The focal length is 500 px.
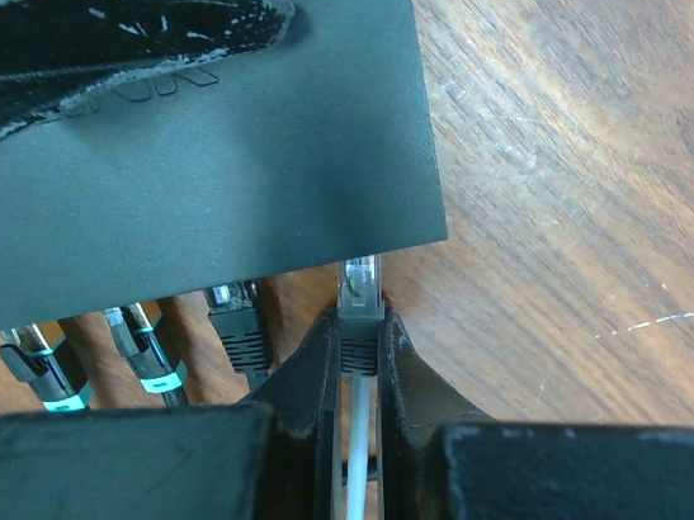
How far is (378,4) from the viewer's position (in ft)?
0.299

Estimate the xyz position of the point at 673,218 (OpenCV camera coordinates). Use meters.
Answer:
(0.093, -0.012, 0.137)

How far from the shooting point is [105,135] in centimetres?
10.2

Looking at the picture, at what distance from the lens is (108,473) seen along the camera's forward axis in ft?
0.106

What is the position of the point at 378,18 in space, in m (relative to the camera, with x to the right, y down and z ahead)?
(0.006, -0.045, 0.092)

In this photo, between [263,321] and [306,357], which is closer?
[306,357]

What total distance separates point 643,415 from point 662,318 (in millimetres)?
40

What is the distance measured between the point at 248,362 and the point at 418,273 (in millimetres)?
55

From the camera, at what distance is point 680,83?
0.121m

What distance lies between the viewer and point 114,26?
0.067 meters

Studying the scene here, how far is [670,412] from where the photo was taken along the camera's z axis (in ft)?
0.554

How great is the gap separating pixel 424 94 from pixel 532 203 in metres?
0.054

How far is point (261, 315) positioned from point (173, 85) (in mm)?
69

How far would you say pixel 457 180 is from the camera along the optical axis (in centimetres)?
13.3

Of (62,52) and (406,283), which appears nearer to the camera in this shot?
(62,52)

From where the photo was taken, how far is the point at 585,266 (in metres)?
0.144

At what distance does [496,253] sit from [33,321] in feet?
0.399

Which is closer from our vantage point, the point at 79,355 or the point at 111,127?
the point at 111,127

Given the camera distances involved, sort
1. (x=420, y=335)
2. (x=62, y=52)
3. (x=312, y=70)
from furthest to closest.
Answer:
(x=420, y=335), (x=312, y=70), (x=62, y=52)

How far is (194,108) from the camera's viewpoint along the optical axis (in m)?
0.099

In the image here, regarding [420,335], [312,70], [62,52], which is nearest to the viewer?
[62,52]

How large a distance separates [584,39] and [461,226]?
5.5 cm

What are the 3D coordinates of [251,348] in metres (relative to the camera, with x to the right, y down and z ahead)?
(-0.026, 0.025, 0.140)
